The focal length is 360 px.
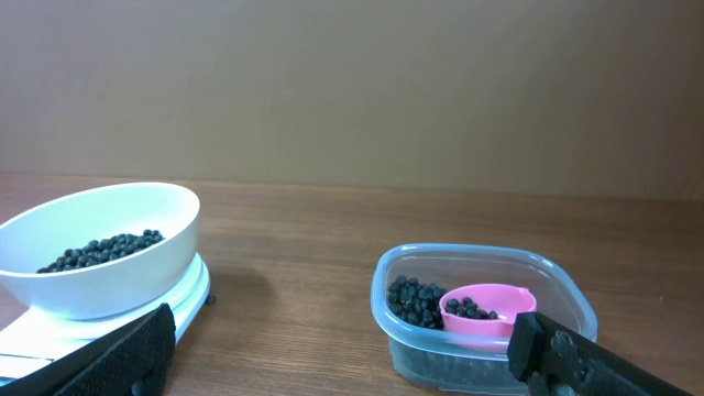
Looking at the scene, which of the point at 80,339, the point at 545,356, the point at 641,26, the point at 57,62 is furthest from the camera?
the point at 57,62

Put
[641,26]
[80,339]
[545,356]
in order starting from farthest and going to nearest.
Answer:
[641,26] > [80,339] > [545,356]

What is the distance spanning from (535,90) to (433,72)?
0.156 m

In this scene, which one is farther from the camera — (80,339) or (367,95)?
(367,95)

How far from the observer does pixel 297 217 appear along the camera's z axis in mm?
538

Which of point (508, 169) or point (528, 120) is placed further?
point (508, 169)

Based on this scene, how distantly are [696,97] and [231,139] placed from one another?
726 mm

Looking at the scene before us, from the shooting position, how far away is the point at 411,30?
522 mm

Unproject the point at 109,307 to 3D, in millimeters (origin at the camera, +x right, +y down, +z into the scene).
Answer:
(-192, 89, 284)

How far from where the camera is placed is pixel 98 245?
35.4 cm

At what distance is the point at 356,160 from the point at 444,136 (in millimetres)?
151

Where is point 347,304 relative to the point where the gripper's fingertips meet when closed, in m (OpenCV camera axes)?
(-0.001, 0.076, 0.275)

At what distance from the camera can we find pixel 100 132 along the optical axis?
65.5 cm

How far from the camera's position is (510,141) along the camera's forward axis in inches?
22.62

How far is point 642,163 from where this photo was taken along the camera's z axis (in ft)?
1.855

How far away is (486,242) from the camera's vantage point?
473 millimetres

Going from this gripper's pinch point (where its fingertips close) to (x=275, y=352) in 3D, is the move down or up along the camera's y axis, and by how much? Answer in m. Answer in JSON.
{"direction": "down", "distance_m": 0.102}

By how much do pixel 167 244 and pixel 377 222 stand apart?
30.1 cm

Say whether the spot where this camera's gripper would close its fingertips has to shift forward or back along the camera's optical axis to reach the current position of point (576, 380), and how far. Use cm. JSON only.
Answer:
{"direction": "back", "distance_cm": 2.3}

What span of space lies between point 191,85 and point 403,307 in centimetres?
51.2

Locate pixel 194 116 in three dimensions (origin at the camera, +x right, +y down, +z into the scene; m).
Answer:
(-0.269, -0.142, 0.620)

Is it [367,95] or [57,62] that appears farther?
[57,62]

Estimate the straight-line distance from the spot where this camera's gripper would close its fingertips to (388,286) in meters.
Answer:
0.229

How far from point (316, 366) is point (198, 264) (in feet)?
0.532

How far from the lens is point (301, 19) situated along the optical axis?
533 millimetres

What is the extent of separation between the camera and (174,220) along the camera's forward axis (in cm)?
39.3

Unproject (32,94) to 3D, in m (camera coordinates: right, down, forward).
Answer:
(-0.571, -0.187, 0.638)
